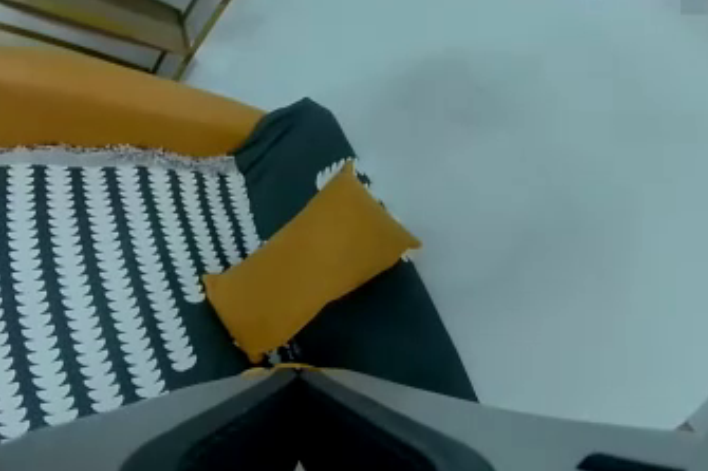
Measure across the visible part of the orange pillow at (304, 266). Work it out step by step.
Real span ≈ 34.8 cm
Edges: (227, 328), (381, 206)
Apparent span = sqrt((381 - 227)^2 + (328 - 206)^2) = 196 px
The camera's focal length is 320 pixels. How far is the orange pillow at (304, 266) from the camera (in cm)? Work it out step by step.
Distance = focal length * real span / apparent span = 320 * 34.8 / 196 = 56.8 cm
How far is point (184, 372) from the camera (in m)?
0.46
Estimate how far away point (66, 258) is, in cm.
42.6
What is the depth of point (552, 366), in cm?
50.1
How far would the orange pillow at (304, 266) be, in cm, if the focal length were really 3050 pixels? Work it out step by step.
Distance = focal length * real span / apparent span = 3050 * 34.8 / 196 = 541.5 cm
